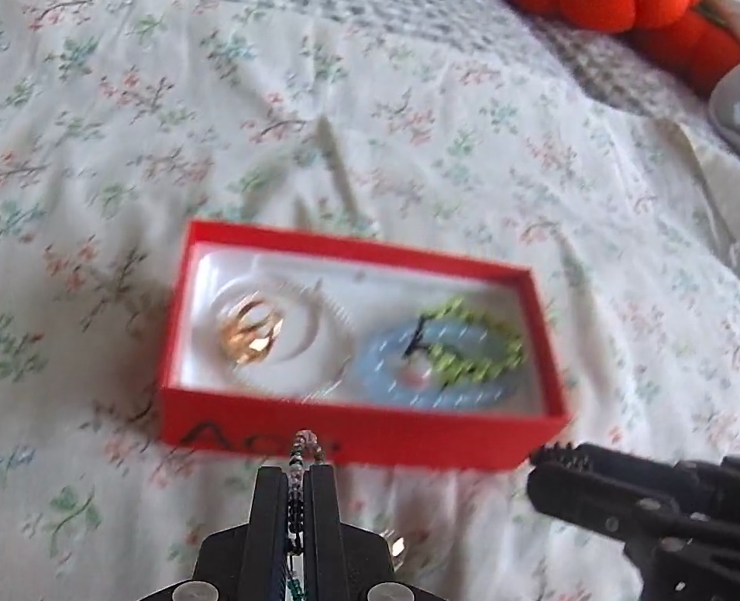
The photo places the point at x=369, y=248 at a depth of 11.1 inches.
The distance between the lens and the point at x=211, y=32 is 16.9 inches.
Going straight from the point at x=400, y=62 to the point at x=211, y=32 covers 6.7 inches.
The point at x=581, y=506 appears at a camera distance of 6.8 inches.
The point at x=728, y=289 is at a depth of 18.5 inches.
